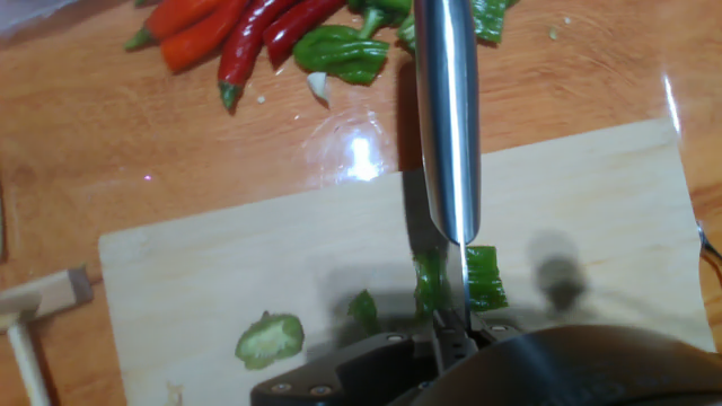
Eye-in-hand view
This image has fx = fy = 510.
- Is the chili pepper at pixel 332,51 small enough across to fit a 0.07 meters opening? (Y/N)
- Y
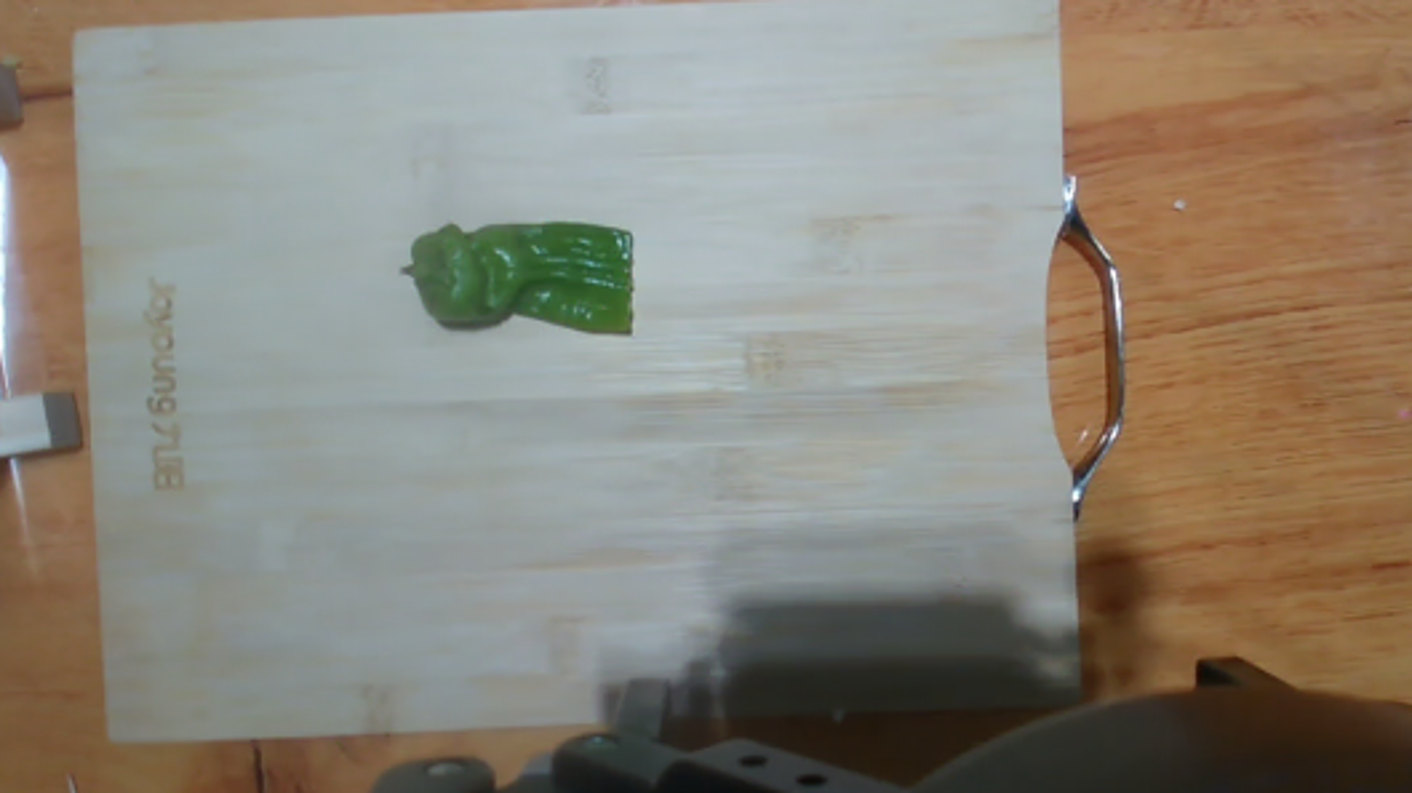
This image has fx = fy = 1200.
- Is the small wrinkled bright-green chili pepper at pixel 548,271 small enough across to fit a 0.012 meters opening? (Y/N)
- N
